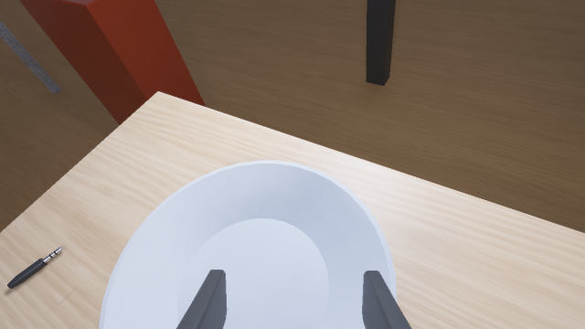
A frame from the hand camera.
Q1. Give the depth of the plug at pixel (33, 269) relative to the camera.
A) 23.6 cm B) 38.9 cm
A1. A

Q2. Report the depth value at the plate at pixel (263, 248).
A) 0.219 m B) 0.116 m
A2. A

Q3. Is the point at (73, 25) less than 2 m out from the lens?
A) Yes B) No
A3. A

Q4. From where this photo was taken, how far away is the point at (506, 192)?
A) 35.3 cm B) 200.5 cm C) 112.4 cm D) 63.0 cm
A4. C

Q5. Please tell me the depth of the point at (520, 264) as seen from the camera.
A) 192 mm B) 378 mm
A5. A

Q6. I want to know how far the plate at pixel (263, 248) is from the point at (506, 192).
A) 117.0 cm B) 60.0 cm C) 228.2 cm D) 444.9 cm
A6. A

